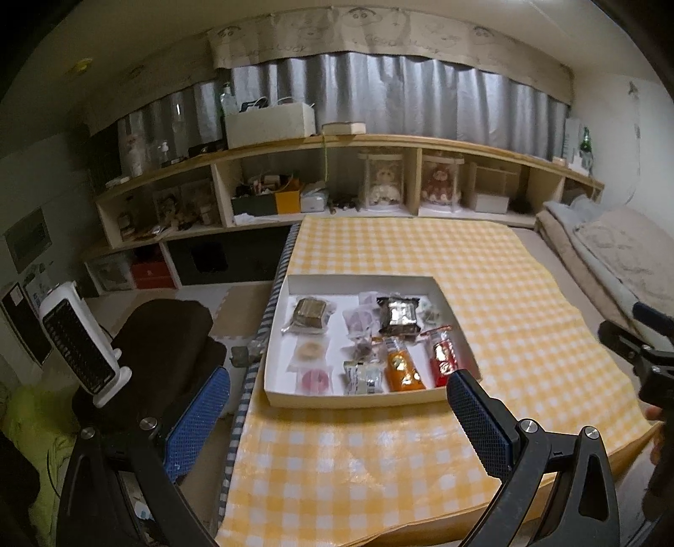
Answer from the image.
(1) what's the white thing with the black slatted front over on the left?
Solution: it looks like a small upright fan or heater.
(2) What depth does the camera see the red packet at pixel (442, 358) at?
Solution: 0.393 metres.
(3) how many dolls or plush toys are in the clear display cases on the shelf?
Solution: two
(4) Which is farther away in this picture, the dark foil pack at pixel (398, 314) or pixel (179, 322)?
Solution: Pixel (179, 322).
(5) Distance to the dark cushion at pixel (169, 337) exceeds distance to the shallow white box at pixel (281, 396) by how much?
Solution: 0.200 metres.
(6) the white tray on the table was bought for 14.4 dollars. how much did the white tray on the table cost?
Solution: 14.4 dollars
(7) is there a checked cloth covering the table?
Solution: yes, there is
